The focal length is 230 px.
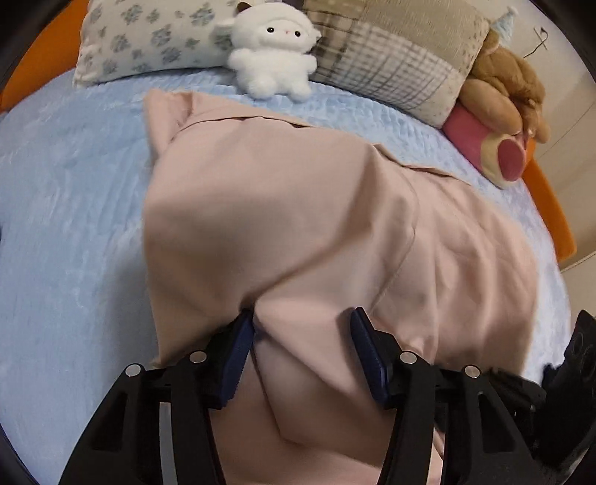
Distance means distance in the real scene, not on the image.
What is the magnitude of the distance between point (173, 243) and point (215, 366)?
5.2 centimetres

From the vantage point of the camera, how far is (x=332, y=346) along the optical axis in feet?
0.305

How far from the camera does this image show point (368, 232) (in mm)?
100

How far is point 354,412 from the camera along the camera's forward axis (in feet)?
0.255

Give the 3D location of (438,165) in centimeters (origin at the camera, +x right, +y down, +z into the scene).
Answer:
(23.2, -15.1, 31.0)

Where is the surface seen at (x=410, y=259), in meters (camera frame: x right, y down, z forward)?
(0.055, 0.001, 0.104)

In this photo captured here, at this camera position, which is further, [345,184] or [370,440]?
[345,184]

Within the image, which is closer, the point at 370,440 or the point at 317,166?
the point at 370,440

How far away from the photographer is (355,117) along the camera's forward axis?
0.286m

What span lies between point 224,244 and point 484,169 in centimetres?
59.9

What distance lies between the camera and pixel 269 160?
10.0 cm

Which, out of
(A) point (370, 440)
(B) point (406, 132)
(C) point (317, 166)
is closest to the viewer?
(A) point (370, 440)

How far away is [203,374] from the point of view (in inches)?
2.65

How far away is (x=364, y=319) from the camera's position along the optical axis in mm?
94

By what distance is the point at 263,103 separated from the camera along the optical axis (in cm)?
23.8

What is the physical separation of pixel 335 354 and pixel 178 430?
68 millimetres

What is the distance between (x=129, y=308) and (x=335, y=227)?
0.135 metres

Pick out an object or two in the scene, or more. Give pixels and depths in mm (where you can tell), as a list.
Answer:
- light blue bedcover (75,224)
- brown plush bear (503,97)
- floral pillow (149,37)
- white plush lamb (272,56)
- large pale pink garment (298,209): 99 mm
- plaid pillow (402,56)
